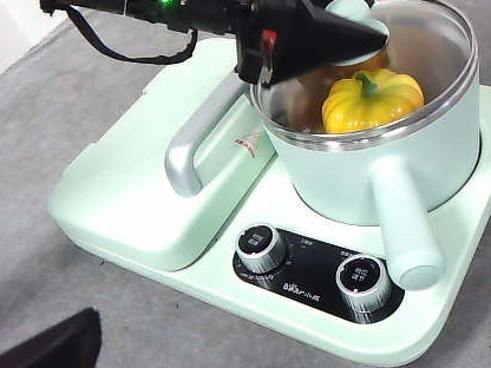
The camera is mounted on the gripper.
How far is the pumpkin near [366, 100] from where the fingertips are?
29.7 centimetres.

